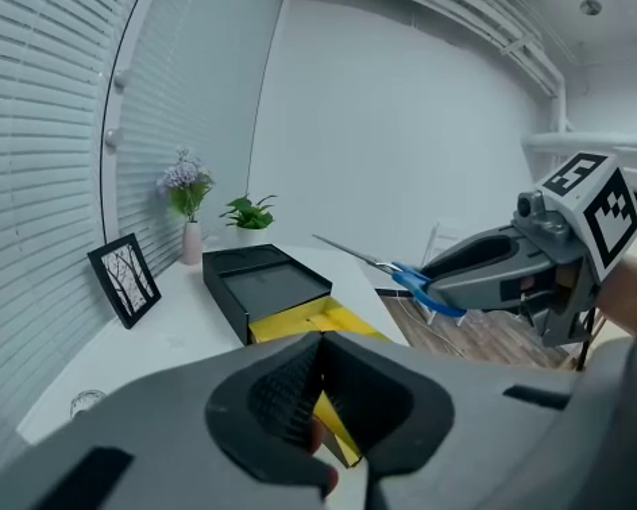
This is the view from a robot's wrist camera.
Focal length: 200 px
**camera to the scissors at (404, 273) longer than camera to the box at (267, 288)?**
no

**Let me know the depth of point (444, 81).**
131.4 cm

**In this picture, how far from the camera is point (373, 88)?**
130.8 cm

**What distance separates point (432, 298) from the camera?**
15.4 cm

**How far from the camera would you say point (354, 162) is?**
151.2 cm

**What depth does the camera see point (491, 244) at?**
16.6 cm

